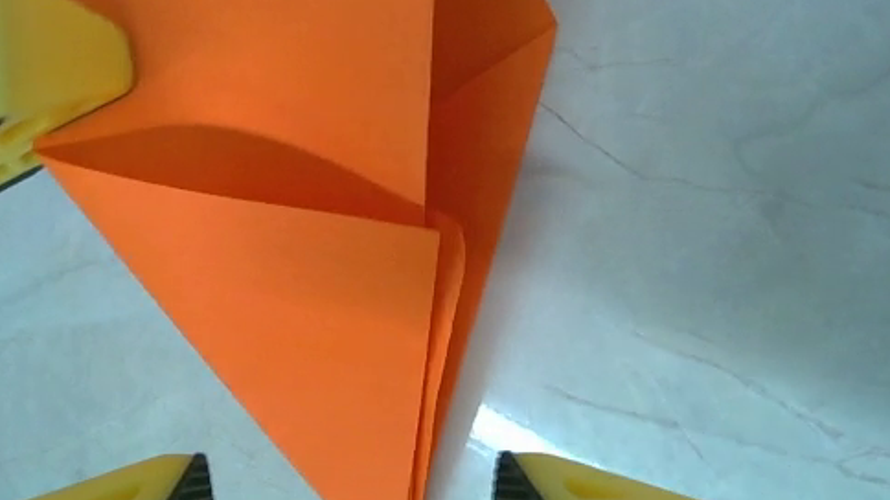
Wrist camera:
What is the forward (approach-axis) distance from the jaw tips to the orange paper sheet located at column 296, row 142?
Along the tool axis, the orange paper sheet located at column 296, row 142 sits beyond the tool tip by 3.1 inches.

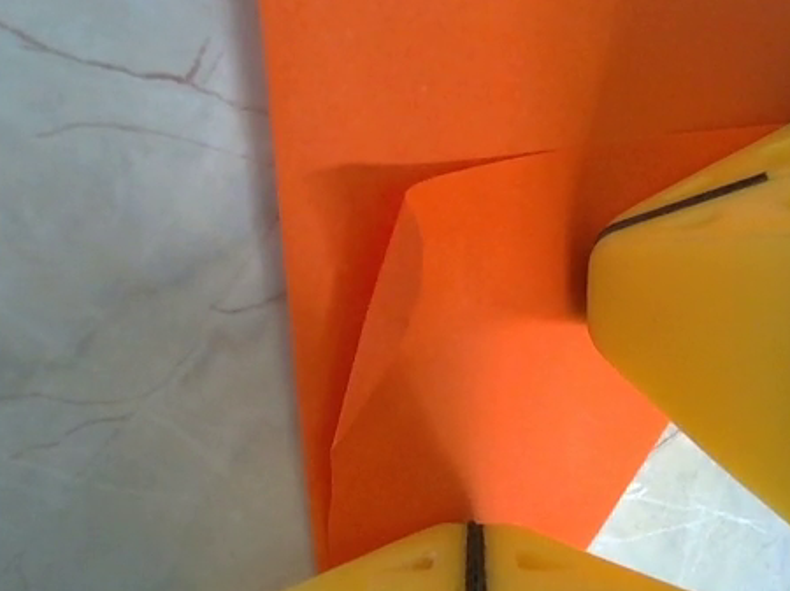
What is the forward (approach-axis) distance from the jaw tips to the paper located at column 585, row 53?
Along the tool axis, the paper located at column 585, row 53 sits beyond the tool tip by 0.7 inches.

